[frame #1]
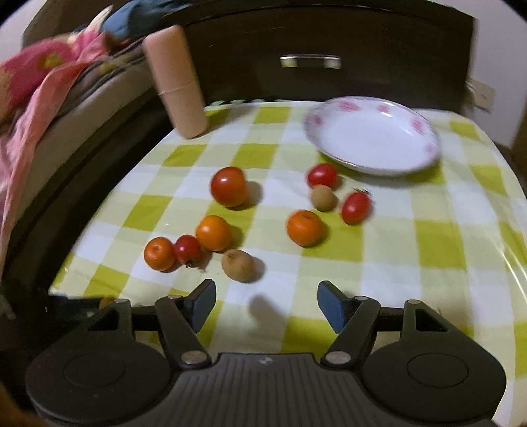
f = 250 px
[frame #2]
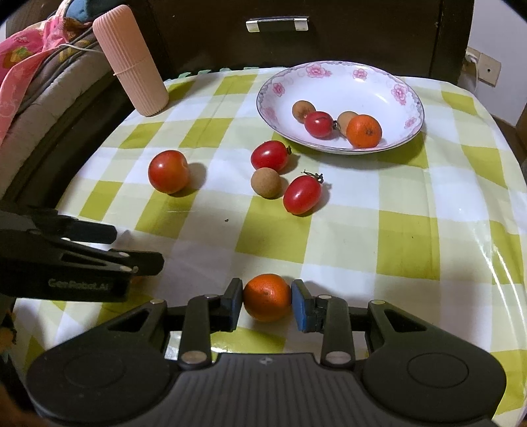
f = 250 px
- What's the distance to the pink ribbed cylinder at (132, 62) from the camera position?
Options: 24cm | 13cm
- 24cm
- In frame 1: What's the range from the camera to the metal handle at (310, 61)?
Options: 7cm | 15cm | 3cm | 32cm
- 32cm
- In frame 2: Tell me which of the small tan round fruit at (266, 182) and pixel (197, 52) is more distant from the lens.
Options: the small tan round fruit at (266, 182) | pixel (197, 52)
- pixel (197, 52)
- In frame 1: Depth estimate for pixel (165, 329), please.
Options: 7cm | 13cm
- 7cm
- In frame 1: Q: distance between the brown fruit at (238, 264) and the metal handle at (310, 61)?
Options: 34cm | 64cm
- 34cm
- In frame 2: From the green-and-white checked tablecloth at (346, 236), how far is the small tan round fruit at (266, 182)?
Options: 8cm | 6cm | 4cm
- 8cm
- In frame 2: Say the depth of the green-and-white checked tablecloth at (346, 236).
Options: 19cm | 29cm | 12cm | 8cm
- 19cm
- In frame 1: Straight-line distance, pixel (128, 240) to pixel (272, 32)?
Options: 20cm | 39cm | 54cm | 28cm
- 39cm
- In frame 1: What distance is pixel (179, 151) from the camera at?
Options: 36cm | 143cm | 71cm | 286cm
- 36cm
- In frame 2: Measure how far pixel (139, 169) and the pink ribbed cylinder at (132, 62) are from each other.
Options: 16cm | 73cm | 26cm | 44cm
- 16cm
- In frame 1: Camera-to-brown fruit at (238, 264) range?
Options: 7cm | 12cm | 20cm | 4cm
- 20cm
